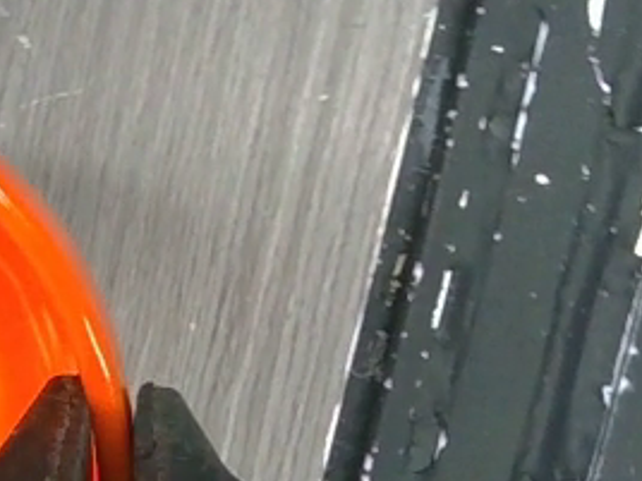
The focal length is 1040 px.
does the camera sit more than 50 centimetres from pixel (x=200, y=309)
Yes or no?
No.
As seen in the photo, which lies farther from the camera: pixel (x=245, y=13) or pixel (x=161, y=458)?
Pixel (x=245, y=13).
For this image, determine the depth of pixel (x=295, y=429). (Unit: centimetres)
30.3 centimetres.
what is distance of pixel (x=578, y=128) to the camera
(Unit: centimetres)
29.9 centimetres.
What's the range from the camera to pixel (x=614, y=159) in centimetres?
29.8 centimetres.
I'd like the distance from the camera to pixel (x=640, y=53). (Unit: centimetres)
29.8 centimetres.
